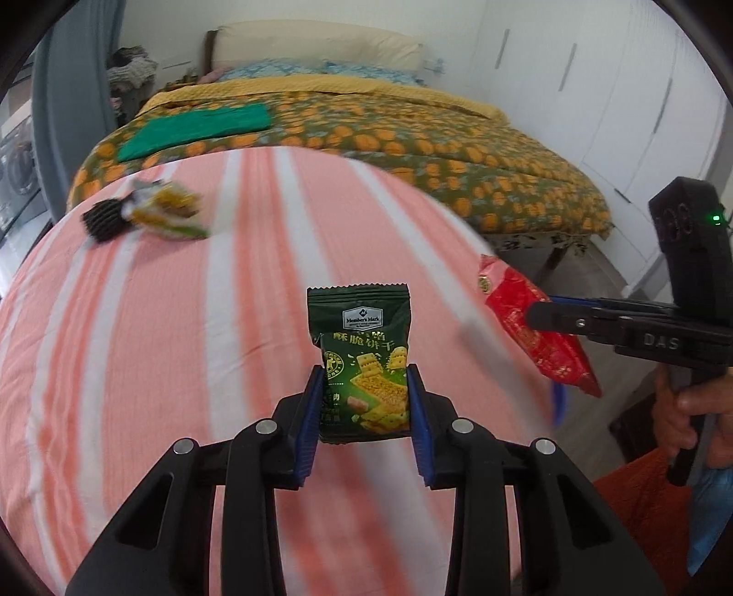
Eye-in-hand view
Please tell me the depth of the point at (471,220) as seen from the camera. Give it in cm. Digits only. 58.0
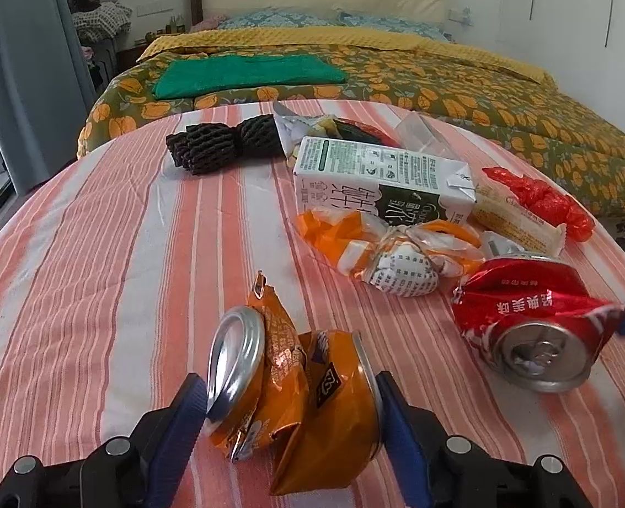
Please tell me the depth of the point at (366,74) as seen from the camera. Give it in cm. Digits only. 63.3
